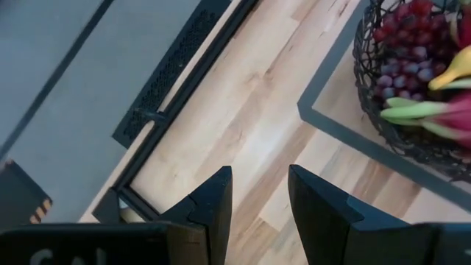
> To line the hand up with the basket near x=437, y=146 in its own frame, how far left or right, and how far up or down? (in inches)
right 11.4 in, down 3.3 in
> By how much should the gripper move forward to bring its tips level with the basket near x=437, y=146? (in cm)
23.3 cm
